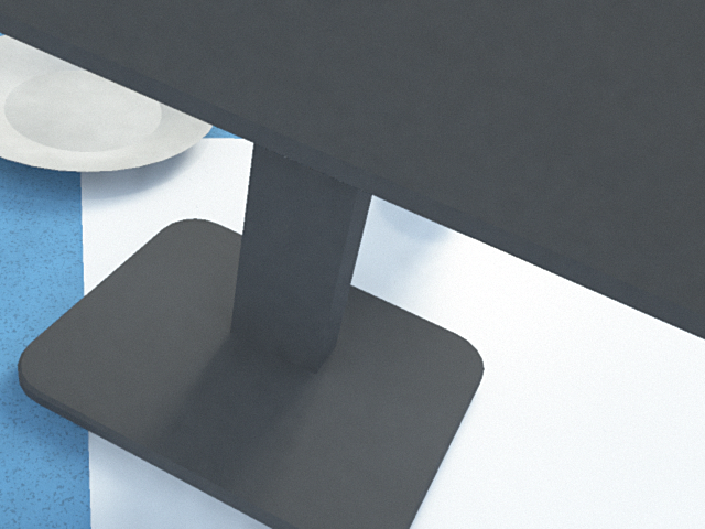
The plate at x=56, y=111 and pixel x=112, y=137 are five centimetres apart.
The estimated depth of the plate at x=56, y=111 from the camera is sixty-two centimetres.
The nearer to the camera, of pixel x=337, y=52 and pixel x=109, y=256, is pixel x=337, y=52.
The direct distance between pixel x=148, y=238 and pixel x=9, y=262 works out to eight centimetres.
